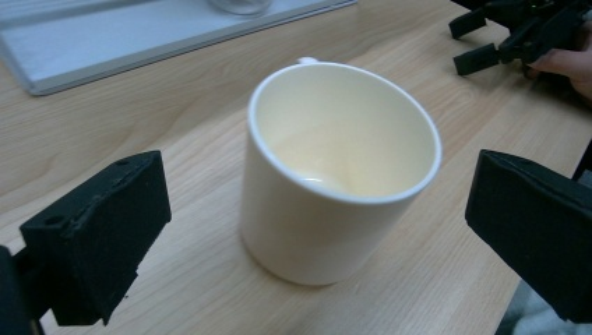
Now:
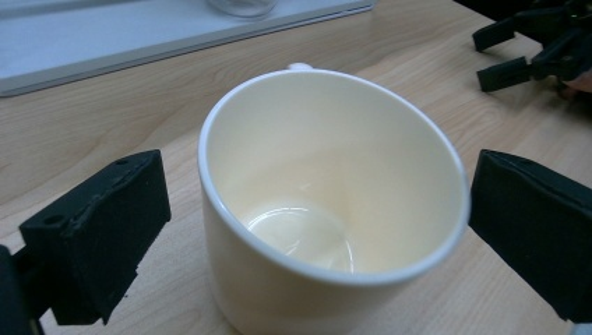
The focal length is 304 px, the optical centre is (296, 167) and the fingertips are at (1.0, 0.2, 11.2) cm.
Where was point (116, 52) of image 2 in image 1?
[135, 51]
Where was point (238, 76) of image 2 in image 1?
[243, 68]
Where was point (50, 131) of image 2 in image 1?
[87, 124]
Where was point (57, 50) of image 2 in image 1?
[83, 52]
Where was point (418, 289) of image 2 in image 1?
[407, 239]
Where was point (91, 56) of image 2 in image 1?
[114, 56]
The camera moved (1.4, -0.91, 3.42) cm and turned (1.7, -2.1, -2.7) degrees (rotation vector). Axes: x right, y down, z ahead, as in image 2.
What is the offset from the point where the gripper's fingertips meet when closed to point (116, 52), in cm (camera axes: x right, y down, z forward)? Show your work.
In image 1: (135, 51)
Lens distortion: small
Corrected for the turn = (135, 51) rotated by (-1.7, 2.1, 2.7) degrees = (156, 56)
Disparity in x = 156 - 116 = 40 px
Pixels from centre = 156 - 296 = -140 px
Depth = (focal length * move right - pixels from centre * move ahead) / disparity = (304 * 1.4 - (-140) * 3.42) / 40 = (425.6 - (-478.8)) / 40 = 904.4 / 40 = 22.6 cm
Right of the camera ~ -13.5 cm
Down from the camera ~ -8.7 cm
From the fingertips = (right, down, depth) - fingertips = (-13.5, -8.7, 22.6) - (1.0, 0.2, 11.2) = (-14.5, -8.9, 11.4) cm
Would the fingertips close on that exact spot? no
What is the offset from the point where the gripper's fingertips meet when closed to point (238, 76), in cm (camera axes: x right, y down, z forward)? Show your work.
In image 1: (243, 68)
Lens distortion: small
Corrected for the turn = (243, 68) rotated by (-1.7, 2.1, 2.7) degrees = (259, 76)
Disparity in x = 259 - 238 = 21 px
Pixels from centre = 259 - 296 = -37 px
Depth = (focal length * move right - pixels from centre * move ahead) / disparity = (304 * 1.4 - (-37) * 3.42) / 21 = (425.6 - (-126.54)) / 21 = 552.14 / 21 = 26.3 cm
Right of the camera ~ -5.1 cm
Down from the camera ~ -8.0 cm
From the fingertips = (right, down, depth) - fingertips = (-5.1, -8.0, 26.3) - (1.0, 0.2, 11.2) = (-6.1, -8.2, 15.1) cm
Would the fingertips close on that exact spot? no
